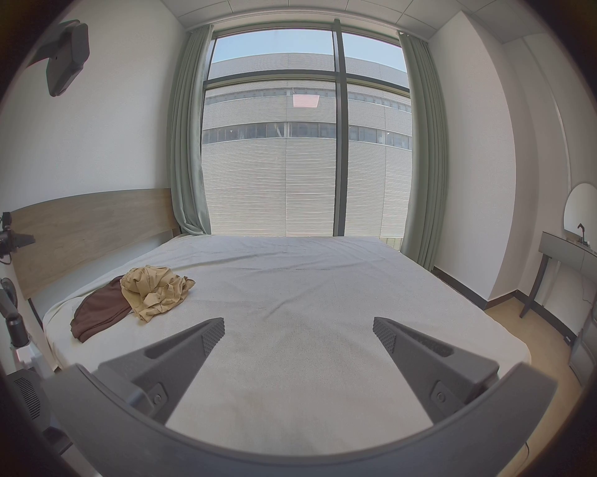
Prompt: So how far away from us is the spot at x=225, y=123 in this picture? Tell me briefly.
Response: Estimated at 1.33m.

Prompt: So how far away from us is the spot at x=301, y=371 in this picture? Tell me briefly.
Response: Estimated at 0.31m.

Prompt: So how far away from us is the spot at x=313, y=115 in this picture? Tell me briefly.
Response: Estimated at 1.35m.

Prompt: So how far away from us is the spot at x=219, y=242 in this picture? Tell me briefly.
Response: Estimated at 1.26m.

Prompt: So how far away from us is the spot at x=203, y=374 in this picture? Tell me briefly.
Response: Estimated at 0.27m.

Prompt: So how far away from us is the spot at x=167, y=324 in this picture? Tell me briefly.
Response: Estimated at 0.39m.

